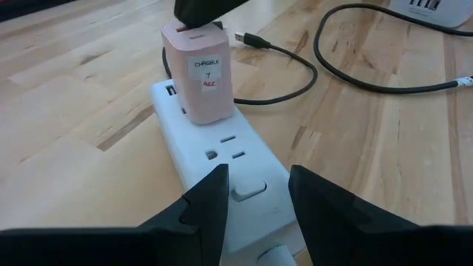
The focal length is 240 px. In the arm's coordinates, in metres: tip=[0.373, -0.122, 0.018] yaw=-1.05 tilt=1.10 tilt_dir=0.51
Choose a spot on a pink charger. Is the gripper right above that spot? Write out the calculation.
Pink charger: at (198, 74)
Going straight down, the gripper lands at: (259, 181)
Error right in the picture ≈ -0.029 m
Error up in the picture ≈ 0.041 m
Picture right, in the arm's axes = (cos(yaw), sin(yaw)) = (cos(-1.05), sin(-1.05)) = (0.498, -0.867)
Picture up, in the arm's axes = (-sin(yaw), cos(yaw)) = (0.867, 0.498)
Move = error right · picture right + error up · picture up = -0.029 · (0.498, -0.867) + 0.041 · (0.867, 0.498) = (0.021, 0.046) m
Target = tip + move = (0.373, -0.122) + (0.021, 0.046) = (0.394, -0.076) m
Distance to move = √(0.021² + 0.046²) = 0.051 m
Lined up (within 0.02 m)? 0.051 ≥ 0.02, so no
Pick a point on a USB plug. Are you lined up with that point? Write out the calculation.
USB plug: at (251, 38)
Going straight down, the gripper lands at: (259, 181)
Error right in the picture ≈ 0.007 m (as if seen from straight overhead; perspective puts the point's pixel left of the landing spot)
Error up in the picture ≈ 0.221 m
Picture right, in the arm's axes = (cos(yaw), sin(yaw)) = (cos(-1.05), sin(-1.05)) = (0.498, -0.867)
Picture up, in the arm's axes = (-sin(yaw), cos(yaw)) = (0.867, 0.498)
Move = error right · picture right + error up · picture up = 0.007 · (0.498, -0.867) + 0.221 · (0.867, 0.498) = (0.195, 0.104) m
Target = tip + move = (0.373, -0.122) + (0.195, 0.104) = (0.568, -0.018) m
Distance to move = √(0.195² + 0.104²) = 0.221 m
Lined up (within 0.02 m)? 0.221 ≥ 0.02, so no
